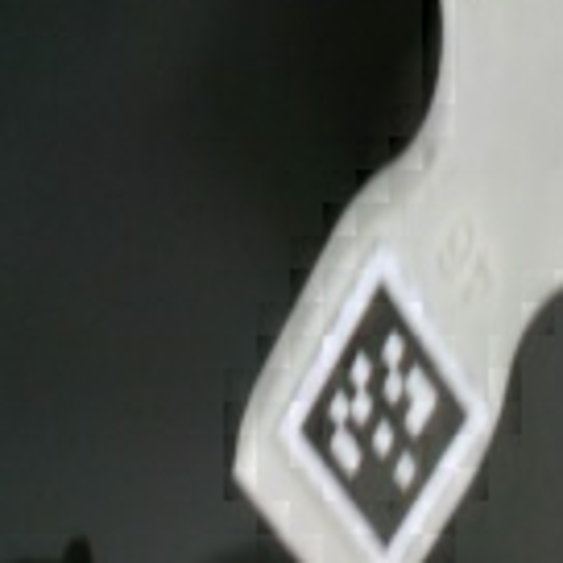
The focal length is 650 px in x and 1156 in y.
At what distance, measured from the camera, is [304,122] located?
137 mm

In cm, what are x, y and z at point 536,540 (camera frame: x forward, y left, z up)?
(15.5, -6.2, -3.5)

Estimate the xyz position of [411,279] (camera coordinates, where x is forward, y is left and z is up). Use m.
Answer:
(0.099, -0.020, 0.000)

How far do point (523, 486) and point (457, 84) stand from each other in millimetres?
80

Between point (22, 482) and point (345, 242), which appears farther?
point (22, 482)

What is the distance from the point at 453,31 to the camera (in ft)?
0.301

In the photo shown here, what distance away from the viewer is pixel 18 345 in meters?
0.153

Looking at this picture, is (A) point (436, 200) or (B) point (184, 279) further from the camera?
(B) point (184, 279)

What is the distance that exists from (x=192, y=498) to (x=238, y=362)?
24 millimetres

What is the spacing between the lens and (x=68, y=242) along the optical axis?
14.7 cm

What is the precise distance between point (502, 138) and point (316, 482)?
0.043 metres

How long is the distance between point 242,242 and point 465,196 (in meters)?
0.060

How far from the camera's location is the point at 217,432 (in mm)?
155

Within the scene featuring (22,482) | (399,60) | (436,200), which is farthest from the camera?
(22,482)

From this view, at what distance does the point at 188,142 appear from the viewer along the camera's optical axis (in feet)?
0.460

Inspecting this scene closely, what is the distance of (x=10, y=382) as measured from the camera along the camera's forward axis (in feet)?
0.510

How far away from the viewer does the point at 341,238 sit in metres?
0.107

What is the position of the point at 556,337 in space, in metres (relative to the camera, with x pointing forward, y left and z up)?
(0.143, -0.062, -0.007)

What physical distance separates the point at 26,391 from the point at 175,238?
41mm

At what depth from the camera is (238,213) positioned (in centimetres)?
14.3

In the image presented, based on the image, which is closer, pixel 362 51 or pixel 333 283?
pixel 333 283

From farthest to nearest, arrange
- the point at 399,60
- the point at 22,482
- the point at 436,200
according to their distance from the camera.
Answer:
the point at 22,482 → the point at 399,60 → the point at 436,200
